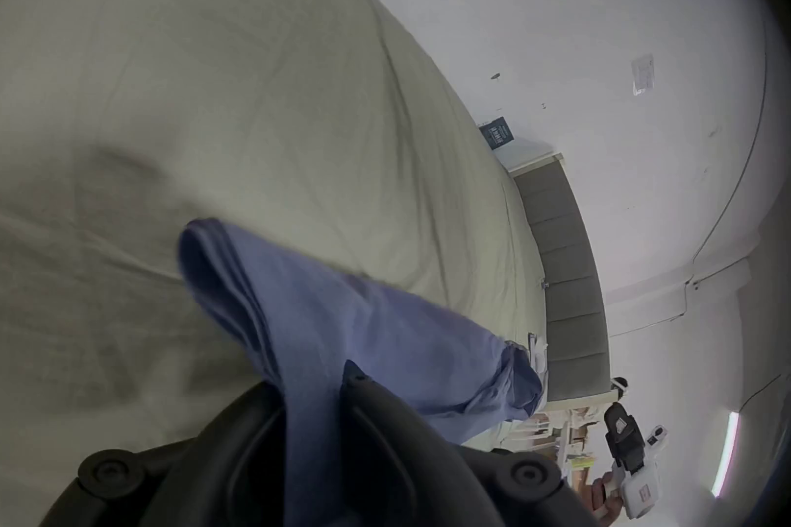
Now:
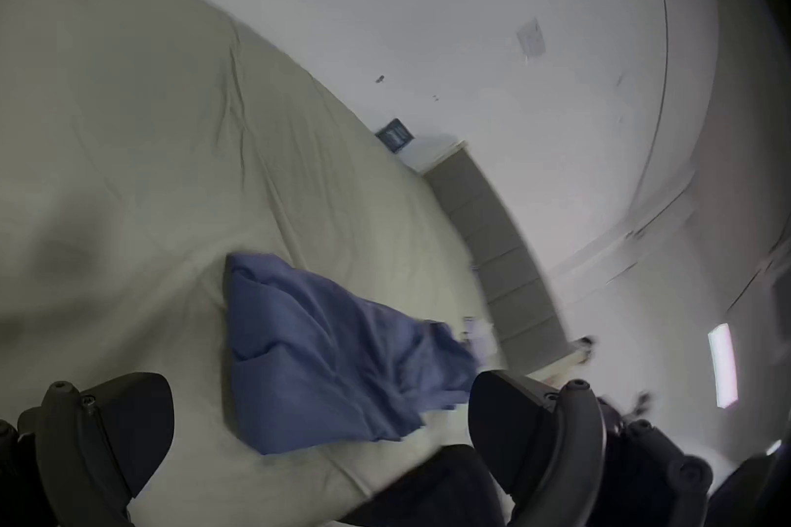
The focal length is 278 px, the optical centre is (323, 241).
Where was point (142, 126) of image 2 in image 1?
[339, 158]
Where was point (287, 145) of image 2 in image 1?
[434, 167]
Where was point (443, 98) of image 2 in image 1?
[550, 108]
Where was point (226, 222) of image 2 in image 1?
[404, 262]
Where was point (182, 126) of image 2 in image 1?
[367, 156]
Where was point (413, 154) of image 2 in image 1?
[509, 154]
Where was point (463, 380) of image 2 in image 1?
[527, 402]
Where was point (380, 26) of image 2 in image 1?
[502, 26]
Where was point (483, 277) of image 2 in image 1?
[550, 297]
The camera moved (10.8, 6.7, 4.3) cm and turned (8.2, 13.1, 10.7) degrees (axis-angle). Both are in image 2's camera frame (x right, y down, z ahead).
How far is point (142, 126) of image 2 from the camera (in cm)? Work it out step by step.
In image 1: (339, 158)
Lens distortion: too large to triangulate
Estimated depth: about 19.8 cm
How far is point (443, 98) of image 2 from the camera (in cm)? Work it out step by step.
In image 1: (550, 108)
Lens distortion: too large to triangulate
Estimated depth: about 115.5 cm
